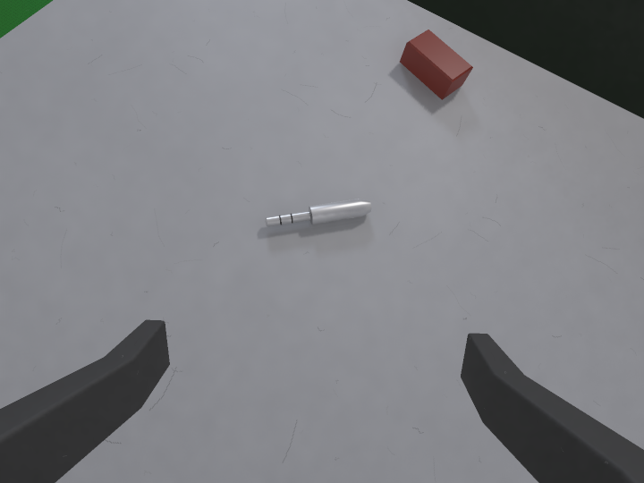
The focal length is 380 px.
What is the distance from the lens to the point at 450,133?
0.986ft

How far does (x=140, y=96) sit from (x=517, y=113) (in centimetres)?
29.8

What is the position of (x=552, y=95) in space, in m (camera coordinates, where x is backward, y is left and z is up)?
(-0.330, -0.199, 0.126)

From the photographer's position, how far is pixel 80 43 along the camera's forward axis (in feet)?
0.955

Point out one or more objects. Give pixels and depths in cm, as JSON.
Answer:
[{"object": "plug", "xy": [325, 213], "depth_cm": 24.9}, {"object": "block", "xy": [435, 63], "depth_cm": 29.7}]

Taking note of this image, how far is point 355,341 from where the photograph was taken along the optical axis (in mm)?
232

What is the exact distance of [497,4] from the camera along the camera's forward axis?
56.7 centimetres

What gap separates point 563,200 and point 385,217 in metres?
0.142

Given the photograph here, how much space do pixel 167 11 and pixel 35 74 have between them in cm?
11.2

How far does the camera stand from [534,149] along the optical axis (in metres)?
0.305

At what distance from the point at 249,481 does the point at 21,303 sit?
162mm

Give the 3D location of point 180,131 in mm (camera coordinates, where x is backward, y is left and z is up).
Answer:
(-273, 101, 79)

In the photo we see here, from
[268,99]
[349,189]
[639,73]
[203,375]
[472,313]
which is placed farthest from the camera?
[639,73]

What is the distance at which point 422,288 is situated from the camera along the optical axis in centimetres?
25.0

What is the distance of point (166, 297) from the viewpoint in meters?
0.229

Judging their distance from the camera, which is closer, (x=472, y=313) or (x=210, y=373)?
(x=210, y=373)

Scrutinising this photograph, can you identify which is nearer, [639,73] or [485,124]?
[485,124]

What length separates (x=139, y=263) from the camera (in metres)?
0.234
